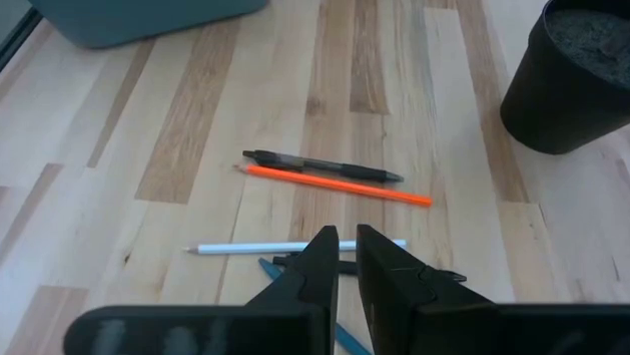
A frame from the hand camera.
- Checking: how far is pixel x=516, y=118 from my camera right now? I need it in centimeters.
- 31 cm.
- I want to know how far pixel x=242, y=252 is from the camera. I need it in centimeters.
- 25 cm.
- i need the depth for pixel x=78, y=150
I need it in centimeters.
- 29 cm.
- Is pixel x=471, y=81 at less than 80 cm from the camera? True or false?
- True.
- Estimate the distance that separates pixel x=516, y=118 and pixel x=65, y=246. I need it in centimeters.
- 41 cm.
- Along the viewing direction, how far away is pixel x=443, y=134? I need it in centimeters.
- 32 cm.
